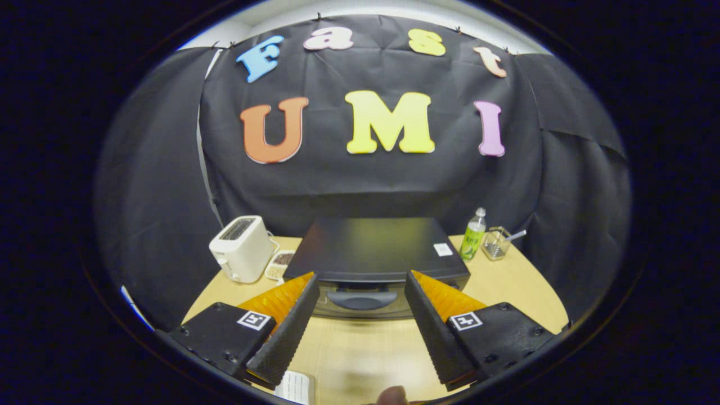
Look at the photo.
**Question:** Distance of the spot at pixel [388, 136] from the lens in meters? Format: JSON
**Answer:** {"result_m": 0.675}

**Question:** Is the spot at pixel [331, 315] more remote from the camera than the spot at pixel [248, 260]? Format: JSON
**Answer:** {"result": false}

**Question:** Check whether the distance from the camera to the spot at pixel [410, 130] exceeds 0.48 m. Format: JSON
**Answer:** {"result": true}

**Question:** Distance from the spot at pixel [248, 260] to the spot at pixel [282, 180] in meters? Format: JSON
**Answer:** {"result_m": 0.421}

